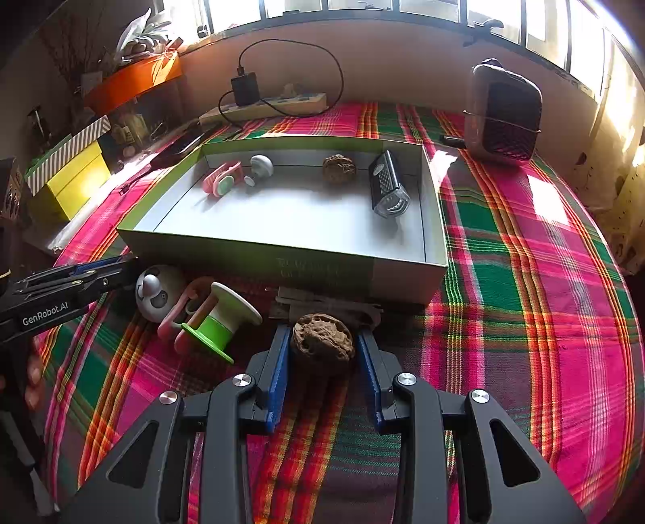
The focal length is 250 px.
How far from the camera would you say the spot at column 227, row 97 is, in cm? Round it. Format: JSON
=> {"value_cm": 47}
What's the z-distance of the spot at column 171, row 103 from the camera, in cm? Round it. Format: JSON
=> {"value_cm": 43}
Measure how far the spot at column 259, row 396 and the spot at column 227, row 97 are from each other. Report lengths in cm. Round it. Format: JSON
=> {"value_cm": 65}
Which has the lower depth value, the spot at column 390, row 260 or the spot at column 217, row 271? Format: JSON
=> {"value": "spot at column 390, row 260"}
